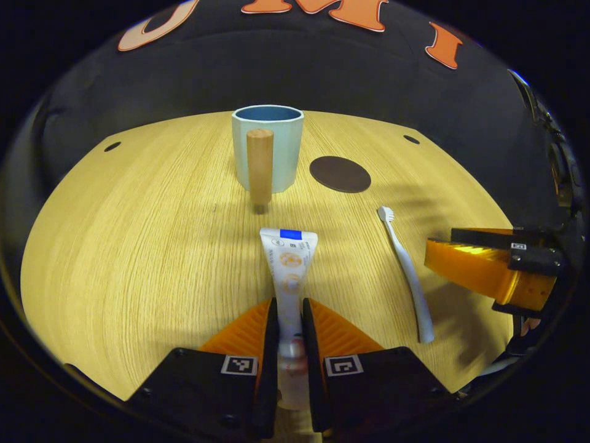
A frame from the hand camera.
Operator: Along the viewing direction, how far away is pixel <267, 268>?
Robot: About 17.6 cm.
Operator: From where the camera sits, does pixel <263, 269> lie nearer than pixel <358, 161>?
Robot: yep
Operator: Check if pixel <224, 250> is closer to camera than pixel <372, 351>.
Robot: nope
Operator: From this vantage point, how far off is pixel <303, 203>?
Robot: It's about 23.5 cm away.
Operator: depth from camera for pixel <243, 267>
Robot: Roughly 17.3 cm from the viewpoint.
